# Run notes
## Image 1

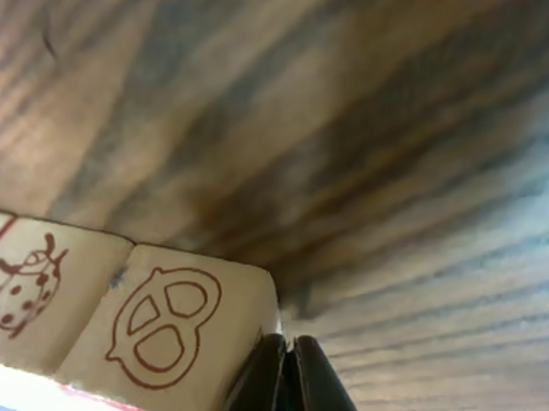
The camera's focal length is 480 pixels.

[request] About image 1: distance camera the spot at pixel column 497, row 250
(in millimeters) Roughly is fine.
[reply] Approximately 71 mm.
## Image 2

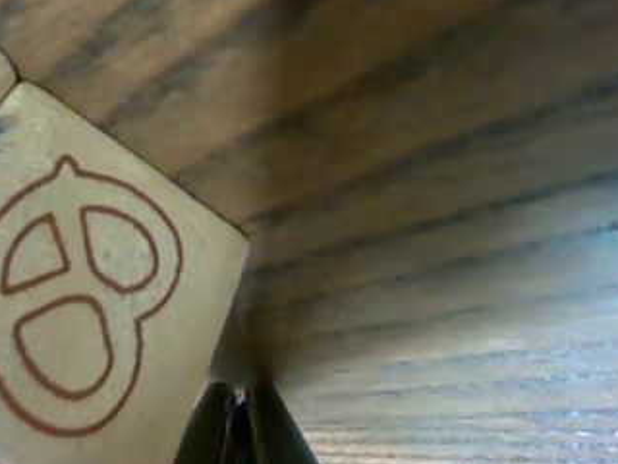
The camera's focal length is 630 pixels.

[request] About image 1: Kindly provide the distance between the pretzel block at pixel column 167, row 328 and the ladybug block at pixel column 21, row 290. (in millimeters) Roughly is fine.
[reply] Approximately 33 mm.
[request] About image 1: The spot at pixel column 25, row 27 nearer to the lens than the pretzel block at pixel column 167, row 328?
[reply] Yes.
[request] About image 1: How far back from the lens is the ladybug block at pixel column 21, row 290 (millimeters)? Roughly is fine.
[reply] Approximately 97 mm.
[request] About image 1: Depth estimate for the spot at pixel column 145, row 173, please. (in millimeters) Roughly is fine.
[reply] Approximately 84 mm.
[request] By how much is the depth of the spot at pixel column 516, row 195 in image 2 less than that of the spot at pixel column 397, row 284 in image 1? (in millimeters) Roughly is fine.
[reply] 29 mm.
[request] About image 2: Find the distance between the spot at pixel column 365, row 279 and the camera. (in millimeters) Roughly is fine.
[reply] Approximately 71 mm.
